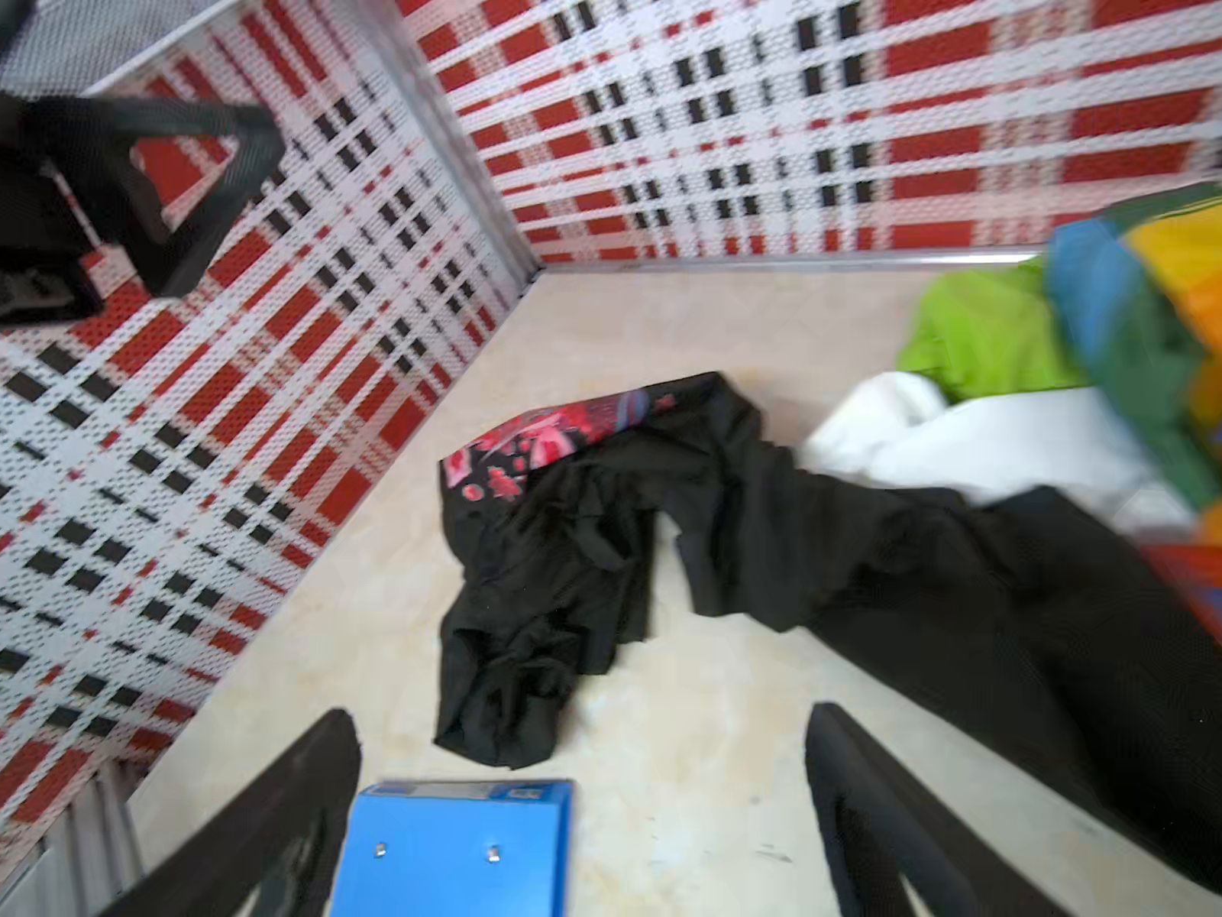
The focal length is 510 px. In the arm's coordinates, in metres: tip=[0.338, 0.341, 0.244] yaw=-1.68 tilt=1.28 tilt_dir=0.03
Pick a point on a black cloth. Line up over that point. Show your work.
Black cloth: pixel (1003, 609)
Where the gripper would land: (789, 893)
Gap right in the picture ≈ 0.111 m
Gap up in the picture ≈ 0.062 m
Picture right, in the arm's axes = (cos(yaw), sin(yaw)) = (cos(-1.68), sin(-1.68)) = (-0.109, -0.994)
Picture up, in the arm's axes = (-sin(yaw), cos(yaw)) = (0.994, -0.109)
Move = gap right × picture right + gap up × picture up = 0.111 × (-0.109, -0.994) + 0.062 × (0.994, -0.109) = (0.050, -0.117) m
Target = tip + move = (0.338, 0.341) + (0.050, -0.117) = (0.388, 0.224) m
Distance to move = √(0.050² + (-0.117)²) = 0.127 m
Lined up before moving (within 0.02 m)? 0.127 ≥ 0.02, so no
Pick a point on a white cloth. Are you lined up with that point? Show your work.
White cloth: pixel (987, 447)
Where the gripper would land: (789, 893)
Gap right in the picture ≈ 0.150 m
Gap up in the picture ≈ 0.147 m
Picture right, in the arm's axes = (cos(yaw), sin(yaw)) = (cos(-1.68), sin(-1.68)) = (-0.109, -0.994)
Picture up, in the arm's axes = (-sin(yaw), cos(yaw)) = (0.994, -0.109)
Move = gap right × picture right + gap up × picture up = 0.150 × (-0.109, -0.994) + 0.147 × (0.994, -0.109) = (0.130, -0.165) m
Target = tip + move = (0.338, 0.341) + (0.130, -0.165) = (0.468, 0.176) m
Distance to move = √(0.130² + (-0.165)²) = 0.210 m
Lined up (within 0.02 m)? 0.210 ≥ 0.02, so no
